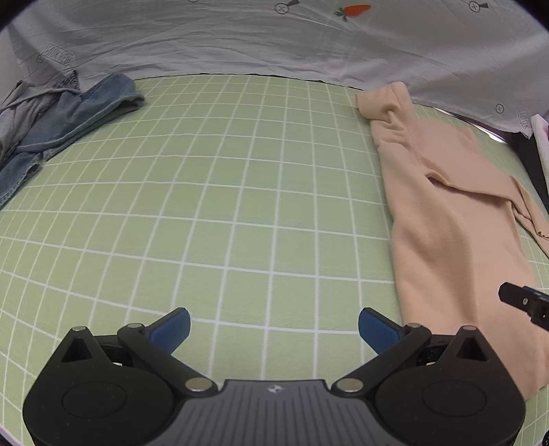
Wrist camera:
From the camera, how far is the spot at pixel 205,112 in centimeters?
34.5 centimeters

From the camera, how far is the spot at pixel 326,297 in centimeters?
20.7 centimeters

From the camera, how far is the spot at pixel 191,220 in centimeters?
23.7 centimeters

